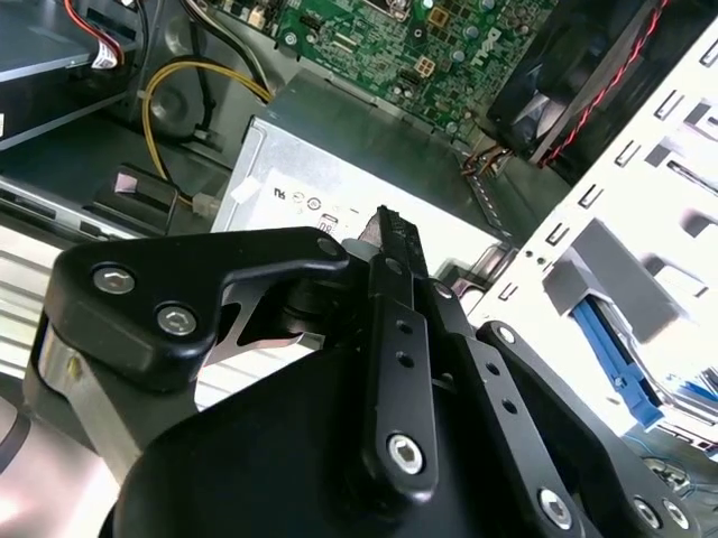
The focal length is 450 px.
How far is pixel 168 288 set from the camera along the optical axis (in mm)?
78

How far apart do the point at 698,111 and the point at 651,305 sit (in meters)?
0.149

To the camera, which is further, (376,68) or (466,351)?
(376,68)

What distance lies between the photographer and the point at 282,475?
61 mm

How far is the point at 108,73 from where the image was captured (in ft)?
0.905

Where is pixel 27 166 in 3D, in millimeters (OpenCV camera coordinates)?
(-176, -53, 235)

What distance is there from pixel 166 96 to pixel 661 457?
2274 mm

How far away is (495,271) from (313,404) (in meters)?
0.174

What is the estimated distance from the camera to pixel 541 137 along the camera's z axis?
0.643 feet

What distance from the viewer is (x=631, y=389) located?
301 mm

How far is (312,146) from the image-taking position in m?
0.201

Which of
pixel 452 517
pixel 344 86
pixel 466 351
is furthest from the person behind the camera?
pixel 344 86

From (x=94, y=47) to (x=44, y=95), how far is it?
46 millimetres

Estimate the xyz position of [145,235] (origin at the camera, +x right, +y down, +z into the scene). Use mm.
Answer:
(-106, -15, 222)

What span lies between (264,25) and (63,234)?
18.5cm

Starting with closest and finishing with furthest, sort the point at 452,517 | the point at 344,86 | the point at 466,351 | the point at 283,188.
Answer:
the point at 452,517, the point at 466,351, the point at 283,188, the point at 344,86

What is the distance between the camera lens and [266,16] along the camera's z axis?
29.1 cm

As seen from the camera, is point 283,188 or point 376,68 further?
point 376,68

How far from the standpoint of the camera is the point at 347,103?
303mm

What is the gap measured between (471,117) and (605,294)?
0.191 metres

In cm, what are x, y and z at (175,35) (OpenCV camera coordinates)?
(-12.8, -16.3, 31.0)

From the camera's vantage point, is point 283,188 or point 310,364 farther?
point 283,188

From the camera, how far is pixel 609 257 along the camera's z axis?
1.118ft
